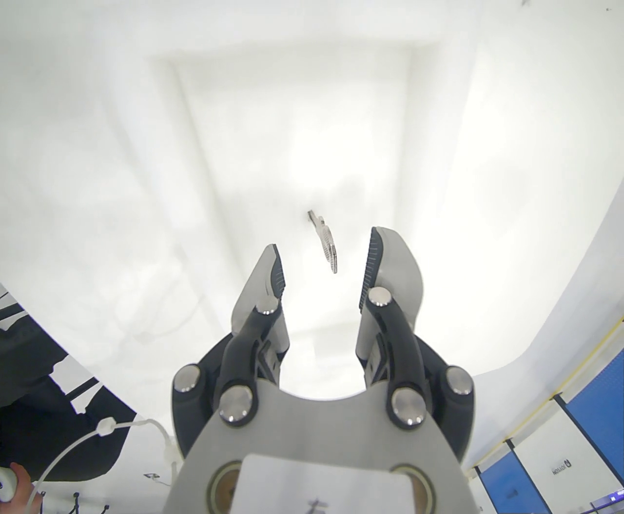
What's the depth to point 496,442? roughly 288.8 centimetres
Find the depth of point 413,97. roughly 14.2 centimetres
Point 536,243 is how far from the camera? roughly 23.1 centimetres
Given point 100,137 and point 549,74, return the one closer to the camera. point 100,137
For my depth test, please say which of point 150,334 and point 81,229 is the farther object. point 150,334
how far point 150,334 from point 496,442 roughly 440.6 centimetres
